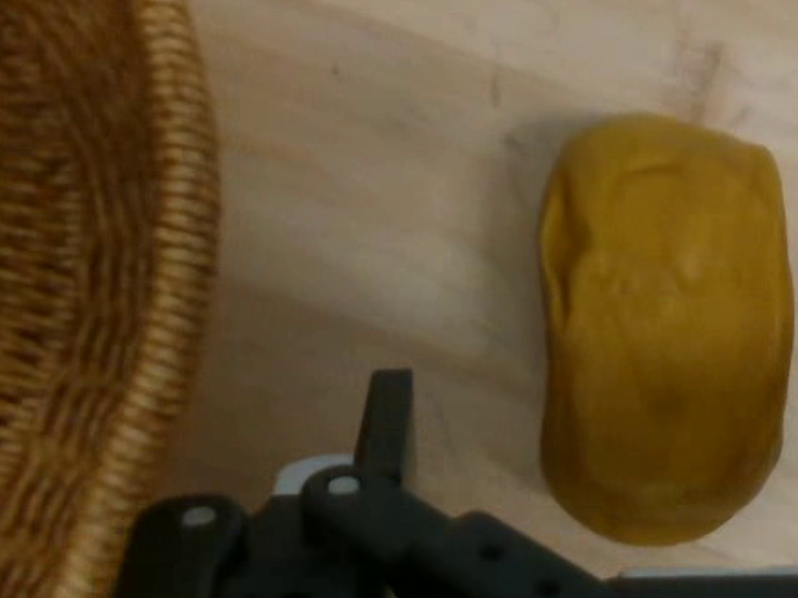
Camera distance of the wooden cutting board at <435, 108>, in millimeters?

279 mm

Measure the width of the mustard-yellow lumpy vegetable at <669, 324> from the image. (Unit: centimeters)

5.4 cm

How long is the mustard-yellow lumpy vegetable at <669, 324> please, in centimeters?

9.8 cm

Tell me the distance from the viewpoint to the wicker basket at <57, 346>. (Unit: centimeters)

26.1 cm

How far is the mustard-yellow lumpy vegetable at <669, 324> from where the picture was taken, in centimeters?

23.6 cm

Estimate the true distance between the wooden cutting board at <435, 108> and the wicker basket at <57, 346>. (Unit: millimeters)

108 mm

